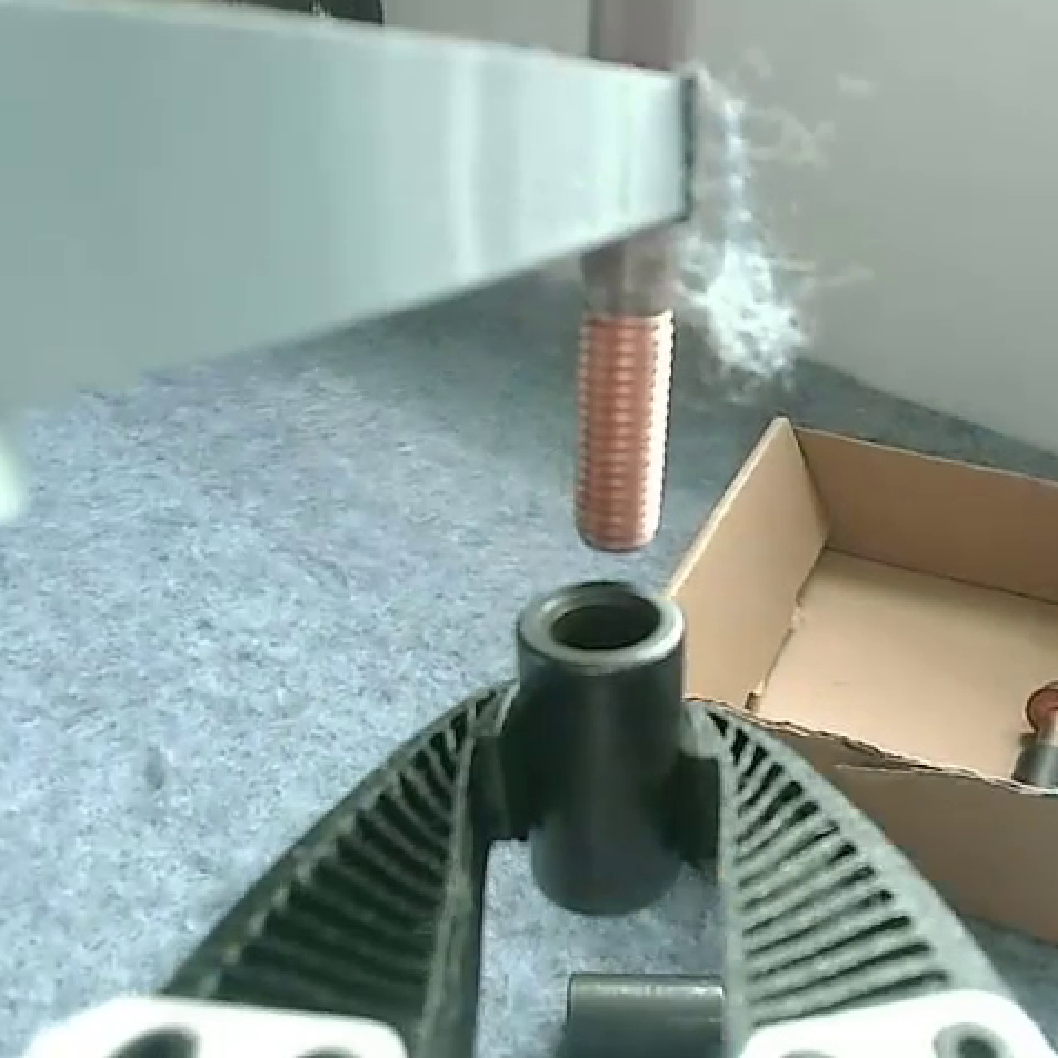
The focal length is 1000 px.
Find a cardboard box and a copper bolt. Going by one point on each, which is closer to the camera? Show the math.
Cardboard box: pixel (881, 596), depth ≈ 36.9 cm
Copper bolt: pixel (623, 378), depth ≈ 10.6 cm
Compare the depths: 10.6 < 36.9
Closer to the camera: copper bolt
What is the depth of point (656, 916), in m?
0.252
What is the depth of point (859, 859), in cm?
9.2
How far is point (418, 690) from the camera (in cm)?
31.9
